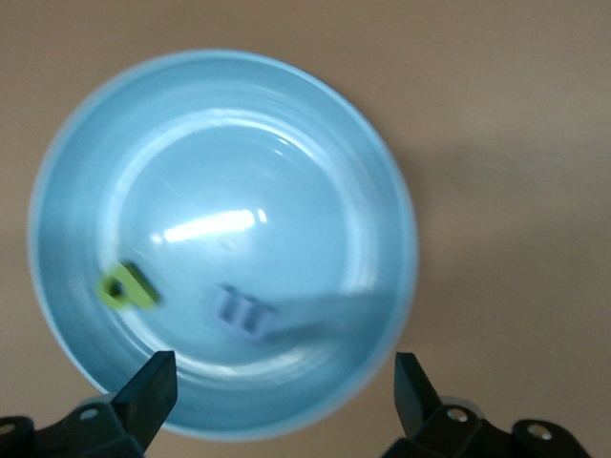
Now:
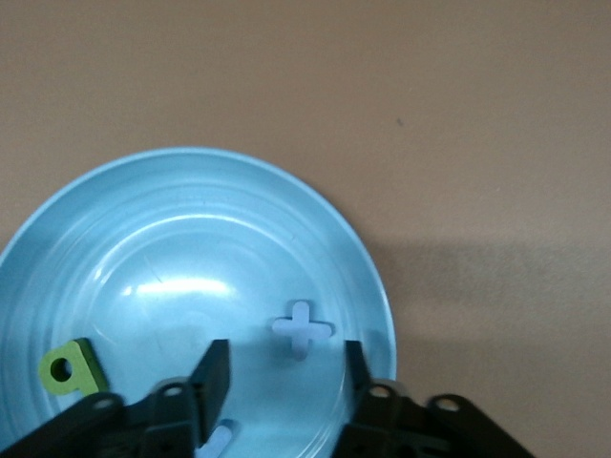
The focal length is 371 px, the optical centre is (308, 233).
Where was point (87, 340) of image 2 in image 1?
[132, 263]
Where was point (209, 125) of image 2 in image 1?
[192, 34]
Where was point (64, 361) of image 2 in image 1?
[117, 282]
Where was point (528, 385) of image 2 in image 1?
[552, 229]
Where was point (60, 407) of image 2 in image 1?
[123, 319]
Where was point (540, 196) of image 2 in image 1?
[549, 32]
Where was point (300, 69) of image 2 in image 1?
out of view
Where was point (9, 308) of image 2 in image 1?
[56, 243]
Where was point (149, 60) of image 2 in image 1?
out of view
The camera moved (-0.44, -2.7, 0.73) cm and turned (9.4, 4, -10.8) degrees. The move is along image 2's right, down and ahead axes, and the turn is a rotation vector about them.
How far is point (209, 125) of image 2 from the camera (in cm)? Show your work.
Match in image 1: (192, 34)
Lens distortion: small
Corrected for the turn = (192, 34) rotated by (-9.4, -4, 10.8) degrees = (205, 84)
Shift in y = 84 − 125 = -41 px
Pixels from centre = 84 − 233 = -149 px
Depth = (focal length × move down − pixels from centre × move ahead) ÷ shift = (371 × (-2.7) − (-149) × 0.73) ÷ (-41) = (-1001.7 − (-108.77)) ÷ (-41) = -892.93 ÷ (-41) = 21.8 cm
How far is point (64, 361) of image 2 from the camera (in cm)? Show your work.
Match in image 1: (117, 282)
Lens distortion: small
Corrected for the turn = (117, 282) rotated by (-9.4, -4, 10.8) degrees = (65, 306)
Shift in y = 306 − 361 = -55 px
Pixels from centre = 306 − 233 = 73 px
Depth = (focal length × move down − pixels from centre × move ahead) ÷ shift = (371 × (-2.7) − 73 × 0.73) ÷ (-55) = (-1001.7 − 53.29) ÷ (-55) = -1054.99 ÷ (-55) = 19.2 cm
